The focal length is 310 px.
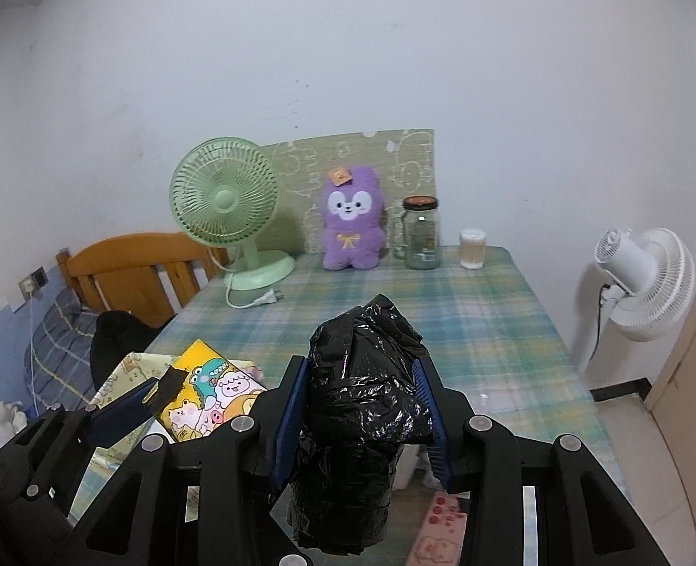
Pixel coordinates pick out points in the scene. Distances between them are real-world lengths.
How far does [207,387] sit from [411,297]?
17.61 inches

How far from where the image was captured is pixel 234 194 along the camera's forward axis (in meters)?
0.51

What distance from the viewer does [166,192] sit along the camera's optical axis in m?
0.74

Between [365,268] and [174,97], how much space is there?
0.68 meters

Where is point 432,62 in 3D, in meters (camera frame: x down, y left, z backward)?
(-0.469, -0.174, -0.513)

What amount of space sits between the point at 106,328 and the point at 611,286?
1.38 metres

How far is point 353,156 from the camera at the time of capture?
0.65 m

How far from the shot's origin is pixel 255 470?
0.209 feet

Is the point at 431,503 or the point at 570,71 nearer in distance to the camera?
the point at 431,503

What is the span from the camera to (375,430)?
8.5 centimetres

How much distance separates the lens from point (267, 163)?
522 millimetres

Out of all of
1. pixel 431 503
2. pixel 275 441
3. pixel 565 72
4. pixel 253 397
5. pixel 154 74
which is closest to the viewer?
pixel 275 441

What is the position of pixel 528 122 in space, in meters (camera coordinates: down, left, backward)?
(-0.363, -0.400, -0.535)

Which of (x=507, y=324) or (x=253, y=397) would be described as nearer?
(x=253, y=397)

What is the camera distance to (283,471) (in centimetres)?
6.9

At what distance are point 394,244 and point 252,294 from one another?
34.8cm

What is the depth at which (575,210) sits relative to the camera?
1.975 feet

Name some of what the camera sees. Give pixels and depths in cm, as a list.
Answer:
- tabletop (462,323): 44.8 cm
